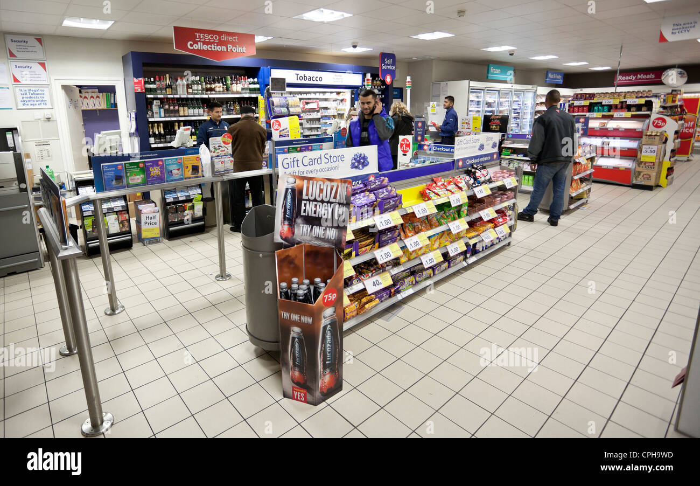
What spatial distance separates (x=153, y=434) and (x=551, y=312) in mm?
3493

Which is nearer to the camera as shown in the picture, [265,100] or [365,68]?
[265,100]

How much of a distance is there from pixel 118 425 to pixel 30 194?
3.80 meters

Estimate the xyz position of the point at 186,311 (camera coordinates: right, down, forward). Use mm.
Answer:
(-1578, 658, 3936)

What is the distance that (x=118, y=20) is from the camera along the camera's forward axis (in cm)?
637

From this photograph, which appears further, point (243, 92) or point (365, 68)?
point (365, 68)

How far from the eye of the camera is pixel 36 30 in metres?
6.82

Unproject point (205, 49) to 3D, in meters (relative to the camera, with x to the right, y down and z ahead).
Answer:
(-1.91, -2.55, 5.38)

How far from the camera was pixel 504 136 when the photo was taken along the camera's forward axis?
9.34 metres

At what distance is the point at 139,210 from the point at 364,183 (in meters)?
3.76

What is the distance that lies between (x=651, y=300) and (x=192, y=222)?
19.5 feet

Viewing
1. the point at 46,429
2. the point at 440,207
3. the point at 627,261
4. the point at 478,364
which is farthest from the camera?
the point at 627,261

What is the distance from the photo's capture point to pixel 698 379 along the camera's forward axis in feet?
7.45

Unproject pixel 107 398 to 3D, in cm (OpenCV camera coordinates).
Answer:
(-163, 105, 274)

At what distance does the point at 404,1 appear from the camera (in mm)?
5898

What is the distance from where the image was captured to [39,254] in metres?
4.94

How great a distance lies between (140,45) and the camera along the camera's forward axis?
8.23 m

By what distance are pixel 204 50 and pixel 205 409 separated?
463 centimetres

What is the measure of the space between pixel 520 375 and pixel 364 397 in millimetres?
1192

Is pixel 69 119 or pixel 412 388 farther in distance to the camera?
pixel 69 119

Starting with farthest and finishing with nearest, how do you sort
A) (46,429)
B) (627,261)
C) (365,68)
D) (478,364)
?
1. (365,68)
2. (627,261)
3. (478,364)
4. (46,429)

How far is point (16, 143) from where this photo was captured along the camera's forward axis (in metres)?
5.18

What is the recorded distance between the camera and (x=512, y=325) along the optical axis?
370 cm
